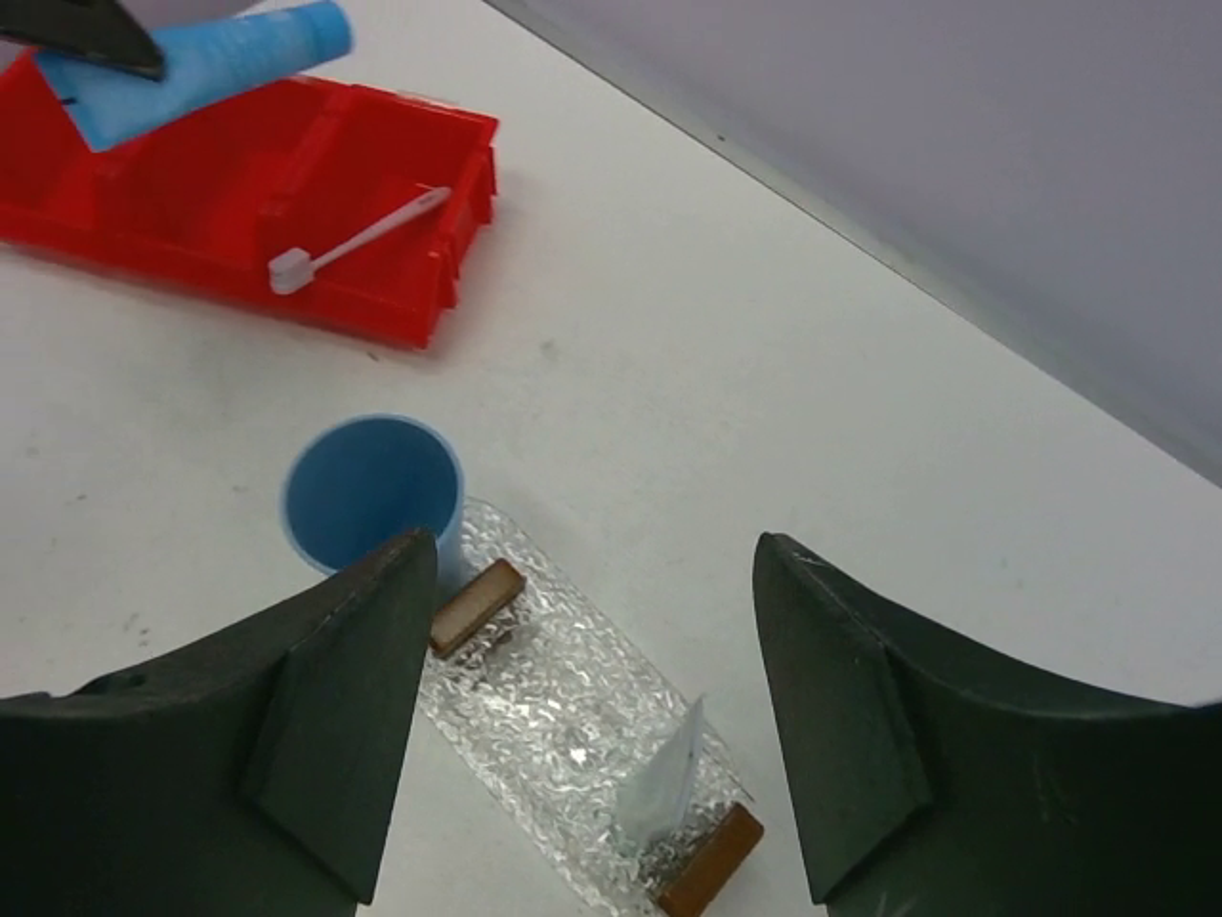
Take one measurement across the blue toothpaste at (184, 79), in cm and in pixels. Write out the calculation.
Actual size ~ 14.2 cm
Opposite edges: (63, 102), (350, 48)
Size in the image = sqrt((350 - 63)**2 + (102 - 48)**2) = 292 px
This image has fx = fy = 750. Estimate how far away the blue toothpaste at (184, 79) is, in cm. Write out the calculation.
Depth = focal length * actual size / size in the image = 750 * 14.2 / 292 = 36.5 cm
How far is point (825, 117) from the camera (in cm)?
62.3
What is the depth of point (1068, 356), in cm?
60.8
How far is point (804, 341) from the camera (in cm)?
58.5
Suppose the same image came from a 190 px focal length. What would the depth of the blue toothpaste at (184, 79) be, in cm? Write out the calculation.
Depth = focal length * actual size / size in the image = 190 * 14.2 / 292 = 9.2 cm
